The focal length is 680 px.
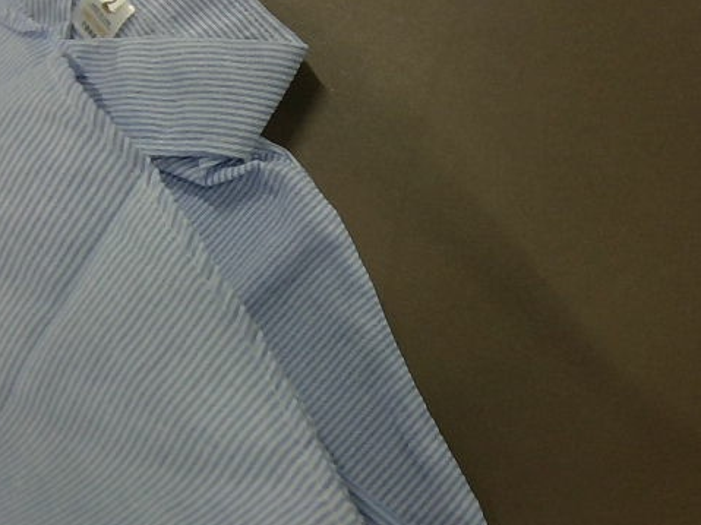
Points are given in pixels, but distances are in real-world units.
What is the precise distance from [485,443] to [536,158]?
9.6cm

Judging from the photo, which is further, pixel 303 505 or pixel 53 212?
pixel 53 212

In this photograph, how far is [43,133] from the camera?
230mm

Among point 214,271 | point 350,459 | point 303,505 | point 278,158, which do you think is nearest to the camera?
point 303,505

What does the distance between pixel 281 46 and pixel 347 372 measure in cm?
11.6

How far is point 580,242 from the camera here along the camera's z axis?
225 mm

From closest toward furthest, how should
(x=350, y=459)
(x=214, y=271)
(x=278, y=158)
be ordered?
(x=214, y=271) → (x=350, y=459) → (x=278, y=158)

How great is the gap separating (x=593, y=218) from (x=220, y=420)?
134mm

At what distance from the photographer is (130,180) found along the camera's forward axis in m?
0.222

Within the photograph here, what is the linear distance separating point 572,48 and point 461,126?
0.046m

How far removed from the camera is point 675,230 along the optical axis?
8.64 inches

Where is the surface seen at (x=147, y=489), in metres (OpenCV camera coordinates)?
(-0.060, 0.067, 0.200)

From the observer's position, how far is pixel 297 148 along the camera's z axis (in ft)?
0.816

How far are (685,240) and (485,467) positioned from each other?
0.313ft

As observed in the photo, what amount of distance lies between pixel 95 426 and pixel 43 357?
32 millimetres

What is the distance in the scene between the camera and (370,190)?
0.789 ft

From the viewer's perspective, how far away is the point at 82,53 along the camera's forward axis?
0.859ft

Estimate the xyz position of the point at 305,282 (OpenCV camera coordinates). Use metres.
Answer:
(-0.016, 0.007, 0.236)

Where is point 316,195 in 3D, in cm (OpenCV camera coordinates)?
(-1.2, -2.4, 23.8)

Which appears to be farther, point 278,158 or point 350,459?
point 278,158

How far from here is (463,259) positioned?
0.757 ft

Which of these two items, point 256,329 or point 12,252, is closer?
point 256,329

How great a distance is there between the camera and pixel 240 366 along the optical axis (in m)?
0.193
